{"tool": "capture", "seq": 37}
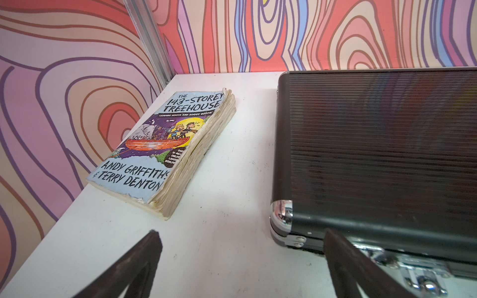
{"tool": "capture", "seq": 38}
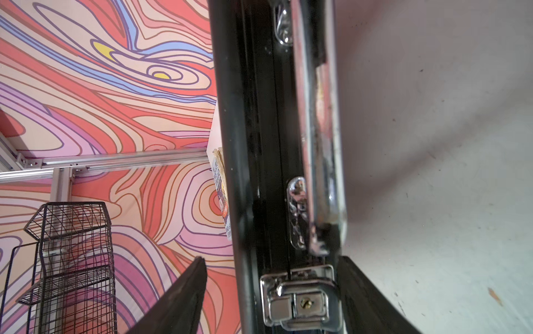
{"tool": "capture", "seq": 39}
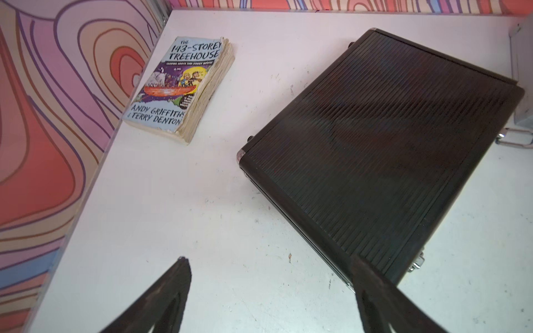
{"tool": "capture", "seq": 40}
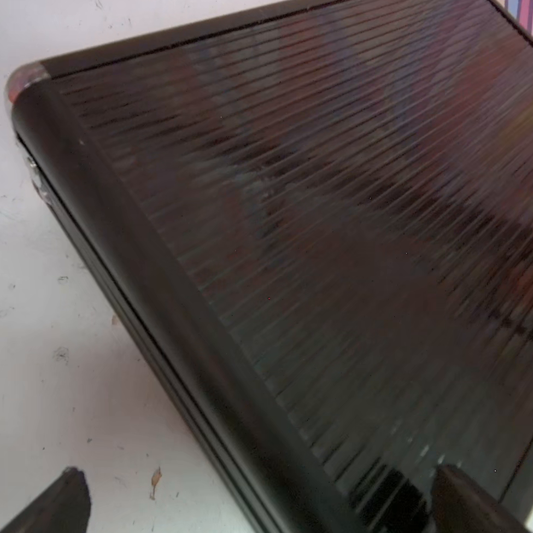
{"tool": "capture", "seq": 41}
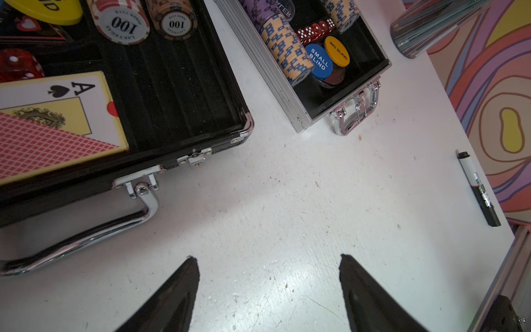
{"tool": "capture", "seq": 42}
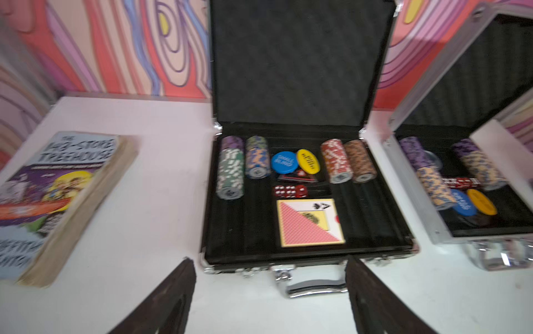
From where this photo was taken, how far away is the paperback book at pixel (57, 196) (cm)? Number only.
24.7

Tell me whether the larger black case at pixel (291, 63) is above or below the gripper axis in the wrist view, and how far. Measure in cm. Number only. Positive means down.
-8.8

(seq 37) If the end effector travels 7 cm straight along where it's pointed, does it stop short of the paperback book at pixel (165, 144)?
Yes.

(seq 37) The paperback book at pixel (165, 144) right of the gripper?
No.

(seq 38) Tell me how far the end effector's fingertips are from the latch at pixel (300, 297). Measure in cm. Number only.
1.9

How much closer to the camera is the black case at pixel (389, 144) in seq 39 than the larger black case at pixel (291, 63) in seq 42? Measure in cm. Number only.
10.0

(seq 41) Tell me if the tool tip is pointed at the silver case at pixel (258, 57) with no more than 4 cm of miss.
No.

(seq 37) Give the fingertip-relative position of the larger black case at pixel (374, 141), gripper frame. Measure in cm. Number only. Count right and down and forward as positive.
+11.9, -2.5, +7.0

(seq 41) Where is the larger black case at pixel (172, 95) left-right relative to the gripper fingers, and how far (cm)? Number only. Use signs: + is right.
-9.2

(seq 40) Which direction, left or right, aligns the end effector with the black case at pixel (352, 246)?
right

